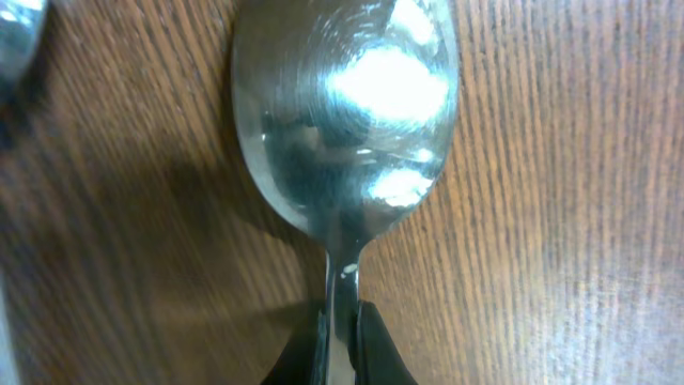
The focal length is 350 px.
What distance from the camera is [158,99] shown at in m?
0.08

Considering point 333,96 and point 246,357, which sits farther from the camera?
point 246,357

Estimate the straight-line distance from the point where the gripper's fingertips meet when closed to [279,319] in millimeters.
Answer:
16

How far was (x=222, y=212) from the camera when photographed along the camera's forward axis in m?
0.09

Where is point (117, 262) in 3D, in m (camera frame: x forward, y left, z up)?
(0.089, 0.057, -0.018)

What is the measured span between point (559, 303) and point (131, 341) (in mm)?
122

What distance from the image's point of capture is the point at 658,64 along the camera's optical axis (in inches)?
2.98

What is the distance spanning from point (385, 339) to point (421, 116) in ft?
0.15

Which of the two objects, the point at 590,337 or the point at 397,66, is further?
the point at 590,337

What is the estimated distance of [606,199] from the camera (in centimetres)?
8.6

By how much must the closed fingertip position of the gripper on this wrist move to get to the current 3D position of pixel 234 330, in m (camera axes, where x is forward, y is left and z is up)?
(0.003, 0.029, -0.005)

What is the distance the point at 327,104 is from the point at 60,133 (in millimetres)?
61

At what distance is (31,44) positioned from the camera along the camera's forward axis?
0.07 metres

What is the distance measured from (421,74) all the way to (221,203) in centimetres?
5.4

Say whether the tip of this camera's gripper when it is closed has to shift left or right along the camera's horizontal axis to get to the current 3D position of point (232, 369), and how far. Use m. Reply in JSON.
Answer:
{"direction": "left", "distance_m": 0.031}

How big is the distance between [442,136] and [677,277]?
0.270 ft

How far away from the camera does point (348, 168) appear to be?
0.07 m

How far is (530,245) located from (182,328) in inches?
3.83

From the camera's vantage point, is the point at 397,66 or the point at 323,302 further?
the point at 323,302

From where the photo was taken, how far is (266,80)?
0.227ft

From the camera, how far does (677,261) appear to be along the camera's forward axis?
0.306 feet

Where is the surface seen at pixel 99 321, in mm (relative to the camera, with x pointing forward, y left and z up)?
(95, 66, -36)

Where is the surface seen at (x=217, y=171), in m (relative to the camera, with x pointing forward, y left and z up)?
(0.081, 0.029, 0.005)

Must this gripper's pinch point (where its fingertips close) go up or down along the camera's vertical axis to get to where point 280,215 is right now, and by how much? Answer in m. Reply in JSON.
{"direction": "up", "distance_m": 0.029}

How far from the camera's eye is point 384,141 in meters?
0.07
